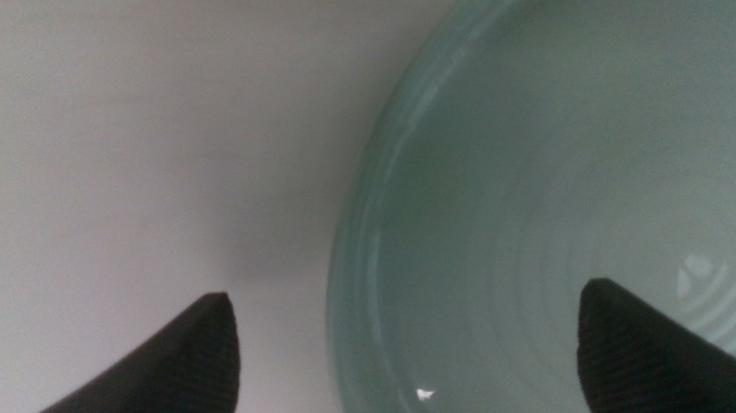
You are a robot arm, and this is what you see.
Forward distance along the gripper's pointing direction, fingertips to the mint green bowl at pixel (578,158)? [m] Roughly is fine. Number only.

0.04

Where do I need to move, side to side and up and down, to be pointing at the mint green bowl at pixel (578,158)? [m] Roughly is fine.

right 0.04, then up 0.03

